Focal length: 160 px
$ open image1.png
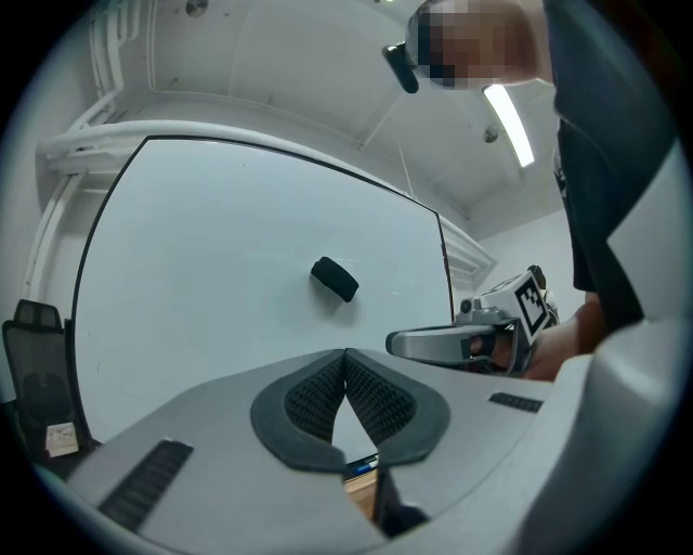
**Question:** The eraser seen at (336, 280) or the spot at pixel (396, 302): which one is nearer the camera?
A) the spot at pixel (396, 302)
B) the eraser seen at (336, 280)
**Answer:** B)

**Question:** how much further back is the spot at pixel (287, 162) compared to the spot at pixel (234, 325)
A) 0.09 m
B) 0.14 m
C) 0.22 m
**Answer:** B)

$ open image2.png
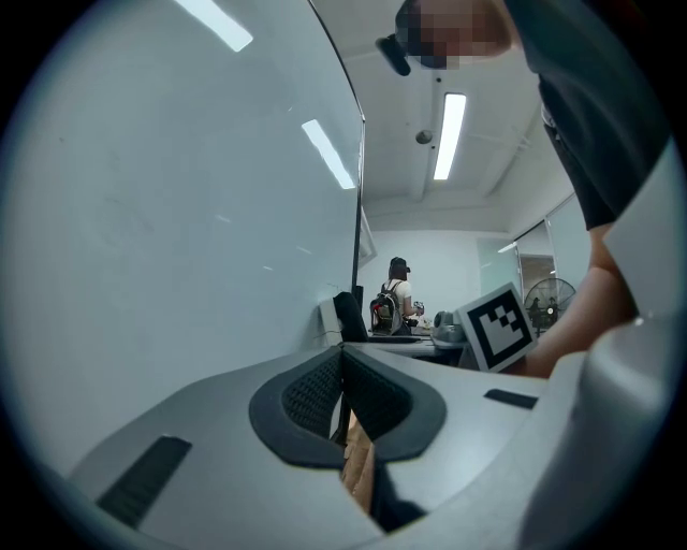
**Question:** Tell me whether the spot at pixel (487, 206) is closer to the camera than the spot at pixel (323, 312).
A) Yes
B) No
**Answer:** B)

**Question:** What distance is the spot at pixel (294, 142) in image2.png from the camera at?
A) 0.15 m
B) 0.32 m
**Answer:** A)

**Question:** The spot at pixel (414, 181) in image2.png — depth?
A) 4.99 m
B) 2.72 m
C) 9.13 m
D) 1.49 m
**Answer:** B)

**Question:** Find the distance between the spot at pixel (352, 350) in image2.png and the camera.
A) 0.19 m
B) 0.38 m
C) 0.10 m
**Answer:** C)

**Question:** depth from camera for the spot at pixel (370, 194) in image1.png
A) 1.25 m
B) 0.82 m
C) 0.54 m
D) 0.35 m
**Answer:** C)

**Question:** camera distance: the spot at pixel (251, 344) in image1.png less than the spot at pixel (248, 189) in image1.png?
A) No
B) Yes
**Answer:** B)

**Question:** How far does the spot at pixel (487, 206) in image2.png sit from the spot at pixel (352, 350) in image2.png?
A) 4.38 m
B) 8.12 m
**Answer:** A)

